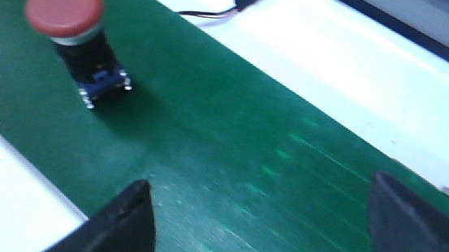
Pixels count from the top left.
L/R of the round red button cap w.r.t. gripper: left
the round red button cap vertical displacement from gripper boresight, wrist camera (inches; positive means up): 1.7
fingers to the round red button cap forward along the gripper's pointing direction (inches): 3.9
